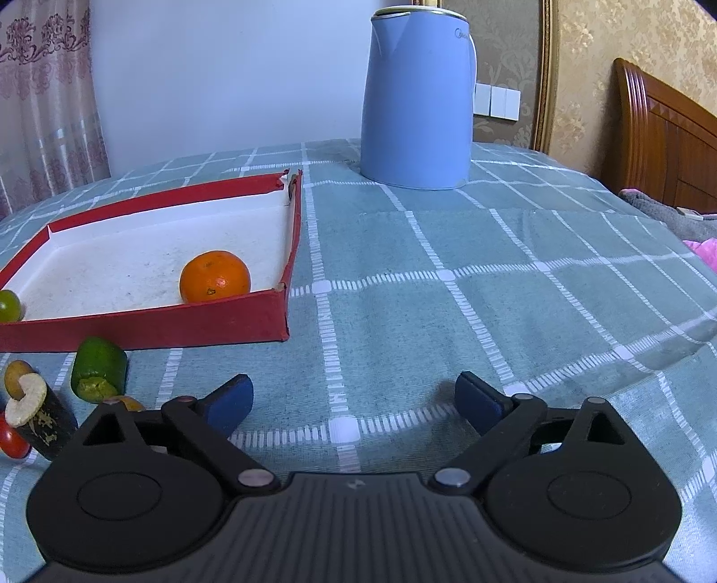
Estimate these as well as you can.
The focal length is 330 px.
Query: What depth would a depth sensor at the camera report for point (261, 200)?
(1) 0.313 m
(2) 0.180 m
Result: 1
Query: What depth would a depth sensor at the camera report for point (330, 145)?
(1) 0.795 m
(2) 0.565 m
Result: 2
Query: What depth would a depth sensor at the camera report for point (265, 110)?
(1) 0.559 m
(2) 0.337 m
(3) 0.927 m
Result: 3
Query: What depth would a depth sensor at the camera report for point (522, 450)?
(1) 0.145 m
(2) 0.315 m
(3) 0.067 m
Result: 3
